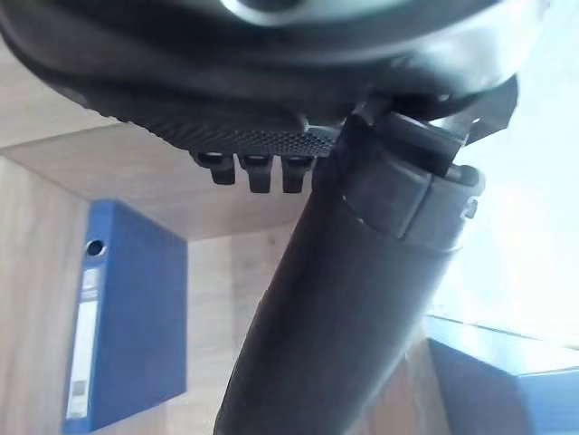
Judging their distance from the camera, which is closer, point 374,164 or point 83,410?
point 374,164

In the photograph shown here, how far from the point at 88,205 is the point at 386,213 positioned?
488 millimetres

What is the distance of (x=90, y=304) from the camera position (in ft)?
1.182

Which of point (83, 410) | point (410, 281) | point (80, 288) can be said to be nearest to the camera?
point (410, 281)

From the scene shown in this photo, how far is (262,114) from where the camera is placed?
6.4cm

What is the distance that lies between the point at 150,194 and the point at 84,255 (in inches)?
4.87

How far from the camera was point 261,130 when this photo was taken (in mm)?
74

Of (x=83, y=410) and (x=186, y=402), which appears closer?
(x=83, y=410)

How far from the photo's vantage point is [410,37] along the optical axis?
0.127 feet

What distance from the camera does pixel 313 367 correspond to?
0.202ft

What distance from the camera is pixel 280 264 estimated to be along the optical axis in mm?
74

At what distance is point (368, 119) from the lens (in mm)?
61

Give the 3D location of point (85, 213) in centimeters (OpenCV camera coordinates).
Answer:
(-31.5, -2.5, 39.7)

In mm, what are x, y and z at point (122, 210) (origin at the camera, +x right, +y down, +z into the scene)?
(-273, -31, 417)

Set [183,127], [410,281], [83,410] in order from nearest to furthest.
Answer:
[410,281] → [183,127] → [83,410]

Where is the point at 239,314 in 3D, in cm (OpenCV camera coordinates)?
(-12.7, 17.3, 56.2)

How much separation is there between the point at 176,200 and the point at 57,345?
23.7 cm

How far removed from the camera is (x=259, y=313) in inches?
2.97

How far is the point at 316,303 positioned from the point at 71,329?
43.4 cm

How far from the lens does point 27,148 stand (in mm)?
287

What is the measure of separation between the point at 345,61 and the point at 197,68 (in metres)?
0.025

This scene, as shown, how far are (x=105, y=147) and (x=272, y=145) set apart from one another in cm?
30.6

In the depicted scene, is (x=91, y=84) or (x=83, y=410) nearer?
(x=91, y=84)
